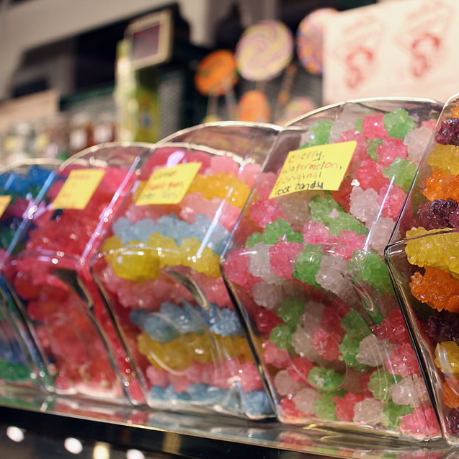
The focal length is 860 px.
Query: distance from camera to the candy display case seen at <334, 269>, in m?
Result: It's 0.588 meters away.
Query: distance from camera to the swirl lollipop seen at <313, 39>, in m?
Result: It's 1.311 meters away.
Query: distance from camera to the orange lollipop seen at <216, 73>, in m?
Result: It's 1.523 meters away.
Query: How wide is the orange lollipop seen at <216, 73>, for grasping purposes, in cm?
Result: I'd put it at 7.2 centimeters.
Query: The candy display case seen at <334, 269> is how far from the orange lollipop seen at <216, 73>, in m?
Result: Roughly 1.003 meters in a straight line.
